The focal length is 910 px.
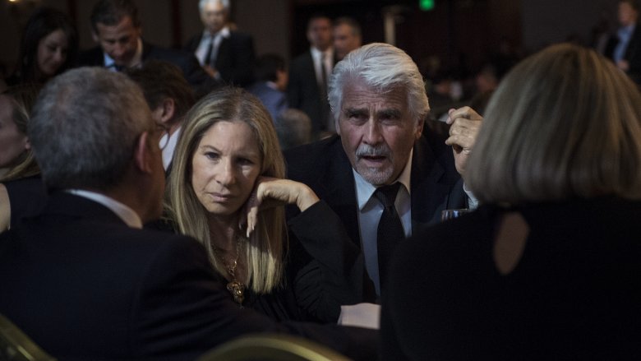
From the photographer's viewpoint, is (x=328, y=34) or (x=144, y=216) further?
(x=328, y=34)

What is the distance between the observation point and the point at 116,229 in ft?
5.77

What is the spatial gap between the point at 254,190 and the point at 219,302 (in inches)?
37.5

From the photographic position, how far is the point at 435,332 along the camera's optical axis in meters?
1.64

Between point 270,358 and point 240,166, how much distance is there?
1.29 m

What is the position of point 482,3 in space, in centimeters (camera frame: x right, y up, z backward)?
(258, 281, -1454)

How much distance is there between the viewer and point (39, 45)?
475 centimetres

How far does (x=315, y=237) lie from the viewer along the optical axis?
262 cm

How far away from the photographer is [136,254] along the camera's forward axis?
1677mm

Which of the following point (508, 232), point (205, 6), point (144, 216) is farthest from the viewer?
point (205, 6)

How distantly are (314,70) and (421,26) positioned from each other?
7366 millimetres

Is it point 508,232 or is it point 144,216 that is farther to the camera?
point 144,216

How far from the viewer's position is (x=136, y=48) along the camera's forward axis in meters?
5.30

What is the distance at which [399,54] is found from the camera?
10.2 feet

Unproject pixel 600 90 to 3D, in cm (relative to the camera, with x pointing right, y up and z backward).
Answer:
(51, 16, -165)

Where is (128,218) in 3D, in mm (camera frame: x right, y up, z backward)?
(-389, -77, -1849)

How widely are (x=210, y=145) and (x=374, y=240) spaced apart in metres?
0.66

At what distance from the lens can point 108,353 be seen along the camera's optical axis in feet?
5.51

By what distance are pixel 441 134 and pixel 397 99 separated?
14.1 inches

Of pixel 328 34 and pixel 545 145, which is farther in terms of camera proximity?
pixel 328 34

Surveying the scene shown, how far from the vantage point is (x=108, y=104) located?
178cm

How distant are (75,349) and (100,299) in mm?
117

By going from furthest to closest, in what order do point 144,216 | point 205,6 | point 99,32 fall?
1. point 205,6
2. point 99,32
3. point 144,216
